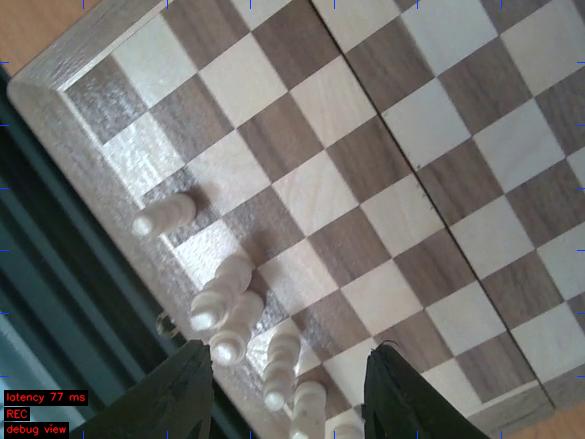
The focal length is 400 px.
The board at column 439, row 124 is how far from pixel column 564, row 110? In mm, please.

53 mm

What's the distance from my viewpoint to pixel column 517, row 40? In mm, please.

168 mm

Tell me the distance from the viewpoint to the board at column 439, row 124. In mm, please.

176 mm

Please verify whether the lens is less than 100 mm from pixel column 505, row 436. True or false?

False

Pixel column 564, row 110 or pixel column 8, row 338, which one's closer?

Pixel column 564, row 110

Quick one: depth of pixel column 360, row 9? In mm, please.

169 mm

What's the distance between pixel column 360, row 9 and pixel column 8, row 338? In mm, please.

280 mm

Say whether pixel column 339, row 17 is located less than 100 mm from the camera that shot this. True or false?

False

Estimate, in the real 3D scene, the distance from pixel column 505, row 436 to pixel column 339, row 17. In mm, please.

223 mm

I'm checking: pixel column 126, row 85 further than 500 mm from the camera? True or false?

False

